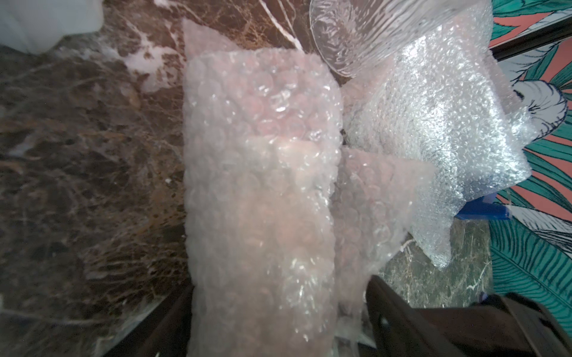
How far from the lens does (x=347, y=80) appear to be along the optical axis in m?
0.200

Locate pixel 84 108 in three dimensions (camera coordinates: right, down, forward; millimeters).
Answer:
(-90, -28, 92)

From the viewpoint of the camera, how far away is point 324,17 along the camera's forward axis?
0.176 m

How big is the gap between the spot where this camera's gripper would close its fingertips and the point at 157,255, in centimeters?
6.5

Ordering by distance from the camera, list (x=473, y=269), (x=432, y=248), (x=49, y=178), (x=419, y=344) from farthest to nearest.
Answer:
(x=473, y=269), (x=432, y=248), (x=49, y=178), (x=419, y=344)

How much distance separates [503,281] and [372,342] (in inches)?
27.96

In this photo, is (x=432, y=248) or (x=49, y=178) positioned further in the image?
(x=432, y=248)

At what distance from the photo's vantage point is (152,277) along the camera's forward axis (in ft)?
0.336

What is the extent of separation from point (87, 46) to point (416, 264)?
0.362m

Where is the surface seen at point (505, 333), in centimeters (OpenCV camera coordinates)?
(8.6, 5.7, 7.6)

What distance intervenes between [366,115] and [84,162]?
0.210 m

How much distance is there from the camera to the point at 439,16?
0.134m

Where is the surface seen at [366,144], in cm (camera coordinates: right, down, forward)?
(8.8, -2.8, 20.7)

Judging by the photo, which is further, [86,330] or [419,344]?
[86,330]

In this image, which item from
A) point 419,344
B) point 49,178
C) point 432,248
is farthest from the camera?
point 432,248

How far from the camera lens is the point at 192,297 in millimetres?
85

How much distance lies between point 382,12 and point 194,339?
213mm

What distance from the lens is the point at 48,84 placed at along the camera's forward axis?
0.280ft

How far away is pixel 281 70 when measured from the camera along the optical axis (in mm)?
79

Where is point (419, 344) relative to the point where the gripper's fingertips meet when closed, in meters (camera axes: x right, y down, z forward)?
(0.042, -0.002, -0.034)

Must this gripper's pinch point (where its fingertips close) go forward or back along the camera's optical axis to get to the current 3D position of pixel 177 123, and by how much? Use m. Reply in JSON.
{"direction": "forward", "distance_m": 0.018}

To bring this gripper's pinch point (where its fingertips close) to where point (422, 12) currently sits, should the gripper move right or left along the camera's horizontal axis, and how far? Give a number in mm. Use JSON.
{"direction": "right", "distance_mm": 94}

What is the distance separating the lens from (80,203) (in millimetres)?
89

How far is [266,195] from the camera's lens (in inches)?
2.93

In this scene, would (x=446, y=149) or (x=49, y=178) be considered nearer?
(x=49, y=178)

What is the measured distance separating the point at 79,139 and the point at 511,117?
43.1 cm

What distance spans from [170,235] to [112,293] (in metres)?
0.032
